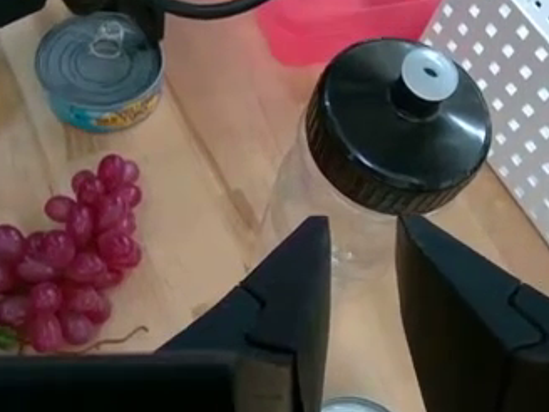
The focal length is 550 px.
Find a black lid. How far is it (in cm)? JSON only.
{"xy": [397, 113], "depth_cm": 18.7}
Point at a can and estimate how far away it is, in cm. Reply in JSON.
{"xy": [99, 62], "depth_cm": 37.7}
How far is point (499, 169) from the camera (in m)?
0.437
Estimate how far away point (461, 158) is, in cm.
18.9
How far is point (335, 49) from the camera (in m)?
0.449
